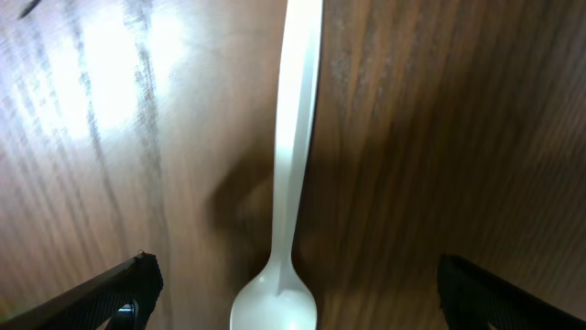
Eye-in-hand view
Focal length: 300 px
The gripper's remaining advance to be level with the white plastic spoon is 19 millimeters.
In image space, the end effector points at the white plastic spoon after moving down.
The lateral move that lines the hand up with the white plastic spoon is 9 millimeters left.
